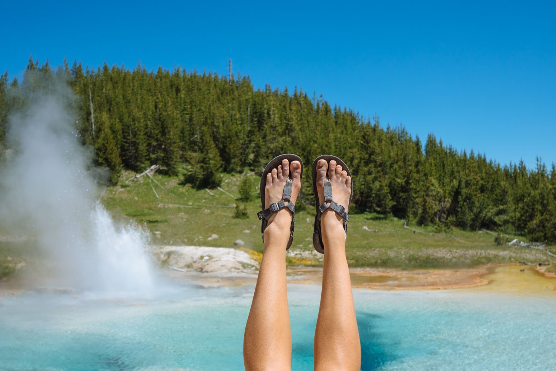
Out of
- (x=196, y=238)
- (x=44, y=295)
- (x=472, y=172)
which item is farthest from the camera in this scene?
(x=472, y=172)

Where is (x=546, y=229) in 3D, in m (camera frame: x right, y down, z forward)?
(17.60, 2.85, 27.77)

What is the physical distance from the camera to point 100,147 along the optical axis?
39.2 m

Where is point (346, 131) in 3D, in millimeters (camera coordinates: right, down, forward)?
(9384, -7466, 58855)

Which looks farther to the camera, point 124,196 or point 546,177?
point 546,177

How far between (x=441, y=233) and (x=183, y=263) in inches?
828

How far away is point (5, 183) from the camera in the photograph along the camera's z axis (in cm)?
2688

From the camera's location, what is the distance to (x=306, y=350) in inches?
287

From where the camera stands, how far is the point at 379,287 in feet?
42.7

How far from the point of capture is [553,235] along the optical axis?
27.2 m

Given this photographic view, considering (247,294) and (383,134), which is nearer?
(247,294)

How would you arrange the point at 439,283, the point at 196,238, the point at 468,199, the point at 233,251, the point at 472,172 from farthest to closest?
the point at 472,172
the point at 468,199
the point at 196,238
the point at 233,251
the point at 439,283

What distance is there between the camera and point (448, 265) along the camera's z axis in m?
17.4

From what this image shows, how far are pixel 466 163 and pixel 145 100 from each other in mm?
38811

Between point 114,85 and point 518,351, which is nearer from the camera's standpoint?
point 518,351

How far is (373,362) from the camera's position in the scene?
6741 mm

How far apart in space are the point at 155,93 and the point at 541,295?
189 ft

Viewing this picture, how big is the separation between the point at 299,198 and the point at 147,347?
2824 centimetres

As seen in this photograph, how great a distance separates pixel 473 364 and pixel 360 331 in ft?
7.57

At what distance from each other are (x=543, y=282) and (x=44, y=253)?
659 inches

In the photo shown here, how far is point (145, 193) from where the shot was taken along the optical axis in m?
37.0

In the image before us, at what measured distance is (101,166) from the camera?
128 ft

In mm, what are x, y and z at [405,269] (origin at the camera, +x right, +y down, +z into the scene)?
(4891, 3217, 16406)
